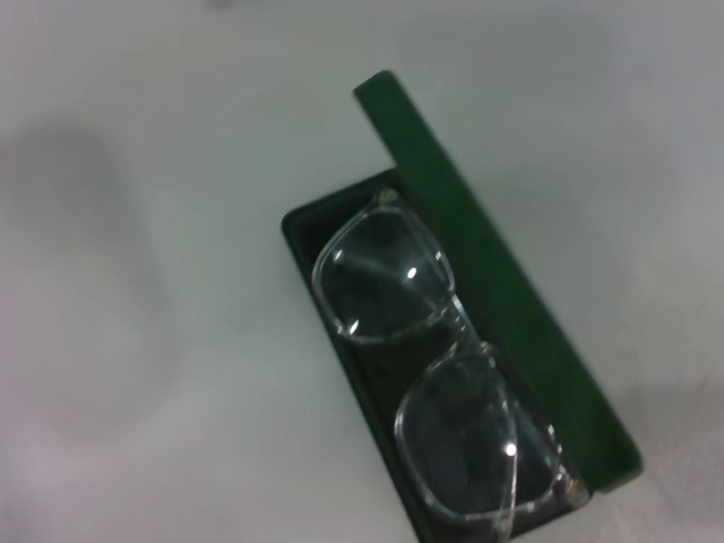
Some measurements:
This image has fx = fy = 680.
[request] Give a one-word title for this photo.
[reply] Eyewear
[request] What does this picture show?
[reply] A pair of clear-framed glasses sits in an open green case on a pale surface.
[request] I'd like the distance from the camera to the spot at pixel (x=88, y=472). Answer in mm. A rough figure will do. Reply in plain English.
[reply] Somewhere near 276 mm.
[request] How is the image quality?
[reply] The photo is soft and somewhat blurry.
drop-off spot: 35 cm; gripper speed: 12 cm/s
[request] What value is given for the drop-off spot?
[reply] 35 cm
